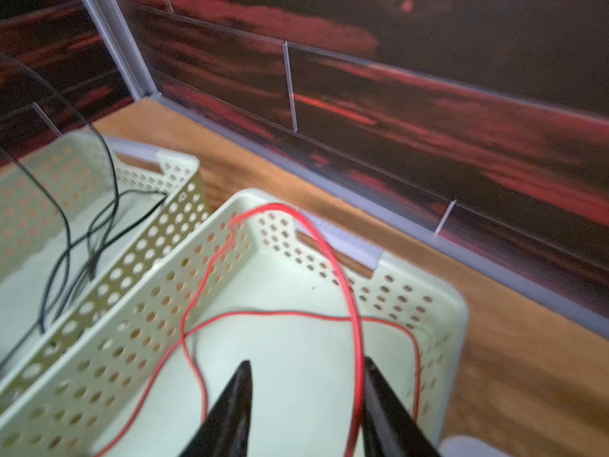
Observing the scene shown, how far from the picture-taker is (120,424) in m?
0.209

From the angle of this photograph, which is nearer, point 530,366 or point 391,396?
point 391,396

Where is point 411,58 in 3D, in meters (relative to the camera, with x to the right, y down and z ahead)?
(0.091, -0.136, 0.217)

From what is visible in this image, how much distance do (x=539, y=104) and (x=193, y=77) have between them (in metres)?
0.492

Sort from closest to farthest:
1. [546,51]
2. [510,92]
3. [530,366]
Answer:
[546,51] < [510,92] < [530,366]

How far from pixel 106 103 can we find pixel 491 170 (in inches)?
29.09

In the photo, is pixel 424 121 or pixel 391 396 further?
pixel 424 121

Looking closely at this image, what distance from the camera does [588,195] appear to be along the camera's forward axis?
0.202 m

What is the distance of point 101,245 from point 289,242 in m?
0.244

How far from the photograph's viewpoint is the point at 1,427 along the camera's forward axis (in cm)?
14.5

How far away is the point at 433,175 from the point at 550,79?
0.116 metres

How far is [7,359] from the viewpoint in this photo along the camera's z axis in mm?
245

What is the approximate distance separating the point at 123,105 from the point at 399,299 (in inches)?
28.26

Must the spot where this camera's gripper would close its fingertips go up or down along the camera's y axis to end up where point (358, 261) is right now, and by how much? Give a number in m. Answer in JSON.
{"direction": "up", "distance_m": 0.025}

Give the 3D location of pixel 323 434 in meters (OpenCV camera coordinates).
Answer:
(0.015, 0.149, 0.199)

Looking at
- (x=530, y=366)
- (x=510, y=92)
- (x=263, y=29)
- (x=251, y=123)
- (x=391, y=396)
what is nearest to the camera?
(x=391, y=396)

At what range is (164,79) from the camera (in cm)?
53.7

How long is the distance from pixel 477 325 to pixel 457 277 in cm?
4.7

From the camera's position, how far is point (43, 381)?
0.515ft

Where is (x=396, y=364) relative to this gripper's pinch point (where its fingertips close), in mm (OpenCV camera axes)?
(82, 61, 128)

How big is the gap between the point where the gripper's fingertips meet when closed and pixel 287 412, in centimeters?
14.5

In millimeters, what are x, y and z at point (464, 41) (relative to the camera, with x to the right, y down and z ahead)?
(119, -130, 188)

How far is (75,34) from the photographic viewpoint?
0.485 metres

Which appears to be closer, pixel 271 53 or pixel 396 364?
pixel 396 364

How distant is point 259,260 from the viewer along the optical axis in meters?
0.292

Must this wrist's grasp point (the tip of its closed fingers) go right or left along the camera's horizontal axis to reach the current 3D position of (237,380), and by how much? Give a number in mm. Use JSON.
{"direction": "left", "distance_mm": 19}

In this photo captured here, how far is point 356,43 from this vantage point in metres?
0.238
